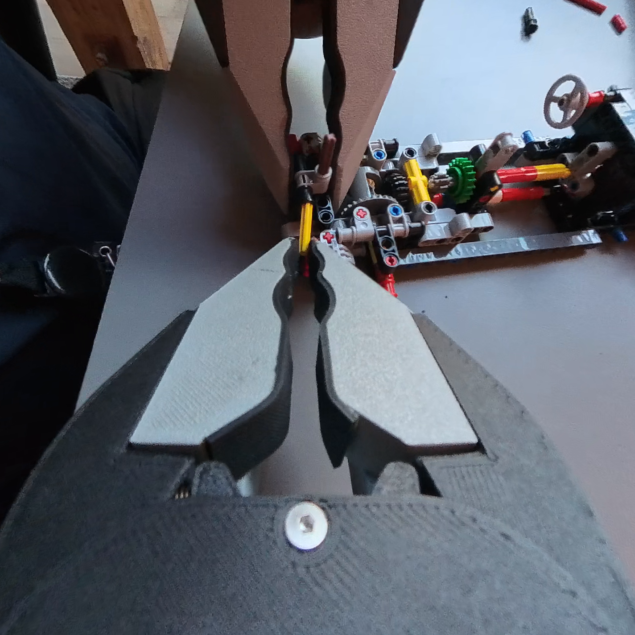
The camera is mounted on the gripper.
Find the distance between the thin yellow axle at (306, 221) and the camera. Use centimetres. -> 14.7 cm
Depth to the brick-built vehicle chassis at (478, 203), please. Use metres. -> 0.173 m
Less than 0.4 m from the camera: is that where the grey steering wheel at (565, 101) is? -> yes
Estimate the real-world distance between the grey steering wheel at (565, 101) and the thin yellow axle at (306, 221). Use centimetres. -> 14.0 cm
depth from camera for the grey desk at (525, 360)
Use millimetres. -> 176 mm
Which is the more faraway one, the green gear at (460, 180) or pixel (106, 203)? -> pixel (106, 203)
